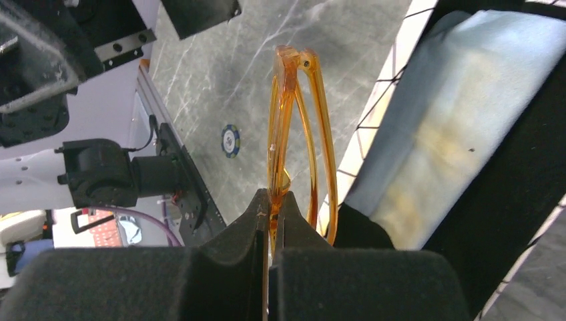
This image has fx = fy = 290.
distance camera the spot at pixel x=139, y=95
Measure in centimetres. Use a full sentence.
From the lens, the spot at pixel x=139, y=95 is about 62.6 centimetres away.
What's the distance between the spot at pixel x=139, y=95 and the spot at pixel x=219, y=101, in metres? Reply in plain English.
Straight-line distance, the spot at pixel x=139, y=95 to the spot at pixel x=219, y=101: 0.359 metres.
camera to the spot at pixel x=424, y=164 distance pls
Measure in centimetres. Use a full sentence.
The depth of the spot at pixel x=424, y=164 is 17.1 centimetres.
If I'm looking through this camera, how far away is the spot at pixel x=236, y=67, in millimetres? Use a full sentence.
The spot at pixel x=236, y=67 lies at roughly 329 millimetres from the camera.
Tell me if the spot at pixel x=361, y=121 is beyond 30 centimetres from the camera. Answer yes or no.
no
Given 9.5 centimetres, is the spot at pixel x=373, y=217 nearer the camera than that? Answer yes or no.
no
